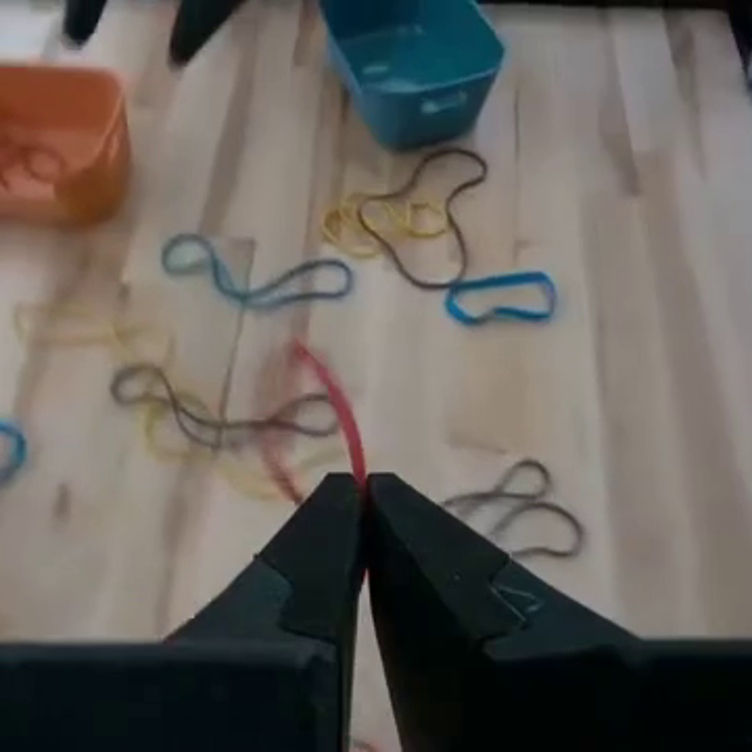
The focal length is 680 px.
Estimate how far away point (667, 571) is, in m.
0.353
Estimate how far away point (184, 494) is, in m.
0.385
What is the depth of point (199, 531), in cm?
37.4
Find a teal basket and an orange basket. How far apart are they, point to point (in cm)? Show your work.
Teal basket: pixel (416, 49), depth ≈ 55.4 cm
Orange basket: pixel (9, 132), depth ≈ 52.1 cm
Difference in the image plane ≈ 33.1 cm
Depth difference = 55.4 − 52.1 = 3.3 cm
Distance = √(difference in the image plane² + depth difference²) = √(33.1² + 3.3²) = 33.3 cm
